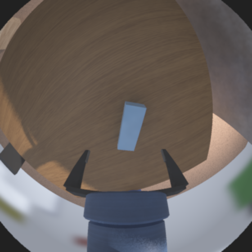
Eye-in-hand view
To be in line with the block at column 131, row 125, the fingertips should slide 11 mm to the right.
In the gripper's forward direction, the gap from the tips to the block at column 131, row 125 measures 61 mm.
